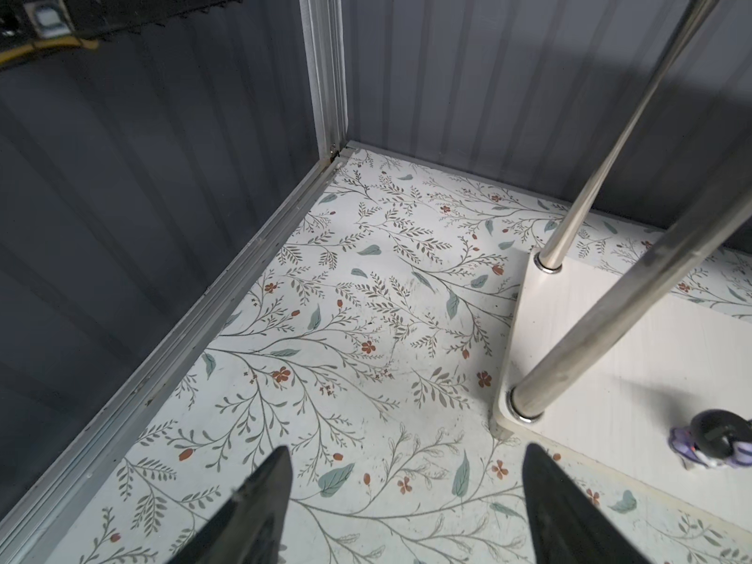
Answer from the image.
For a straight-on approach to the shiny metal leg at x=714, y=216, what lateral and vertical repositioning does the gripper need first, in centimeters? 10.3 to the right, then 5.9 up
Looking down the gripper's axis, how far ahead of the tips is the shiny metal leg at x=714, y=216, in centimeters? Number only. 3.9
